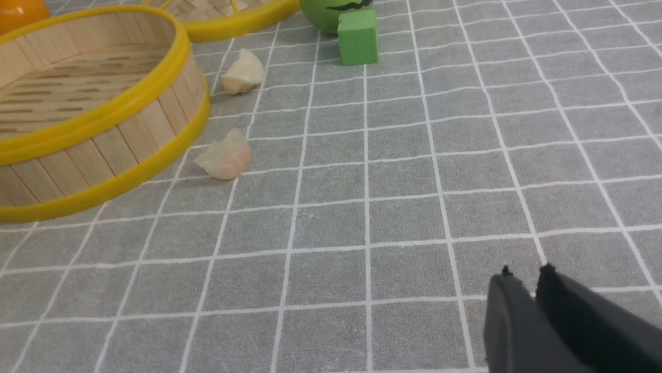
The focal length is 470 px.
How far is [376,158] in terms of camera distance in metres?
0.344

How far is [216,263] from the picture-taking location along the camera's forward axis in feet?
0.971

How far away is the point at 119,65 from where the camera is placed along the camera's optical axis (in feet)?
1.491

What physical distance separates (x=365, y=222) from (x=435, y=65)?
0.634 ft

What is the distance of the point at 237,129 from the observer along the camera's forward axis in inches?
14.31

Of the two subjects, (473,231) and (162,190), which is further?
(162,190)

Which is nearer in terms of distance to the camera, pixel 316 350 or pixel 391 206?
pixel 316 350

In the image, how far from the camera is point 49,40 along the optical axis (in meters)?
0.468

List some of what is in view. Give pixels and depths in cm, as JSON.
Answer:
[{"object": "pinkish pleated dumpling", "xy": [224, 158], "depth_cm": 34.3}]

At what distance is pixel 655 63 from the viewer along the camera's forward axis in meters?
0.369

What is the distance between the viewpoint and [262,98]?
1.405ft

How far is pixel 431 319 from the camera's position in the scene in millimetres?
244

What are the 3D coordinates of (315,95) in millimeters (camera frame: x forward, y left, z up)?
(418, 13, 86)

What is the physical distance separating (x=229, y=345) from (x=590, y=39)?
386 millimetres

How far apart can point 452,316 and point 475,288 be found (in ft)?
0.070

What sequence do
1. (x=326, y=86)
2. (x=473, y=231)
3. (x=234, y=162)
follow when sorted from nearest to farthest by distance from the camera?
(x=473, y=231), (x=234, y=162), (x=326, y=86)

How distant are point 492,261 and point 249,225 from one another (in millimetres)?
155

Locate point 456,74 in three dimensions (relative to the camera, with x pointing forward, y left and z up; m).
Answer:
(0.404, -0.109, 0.101)
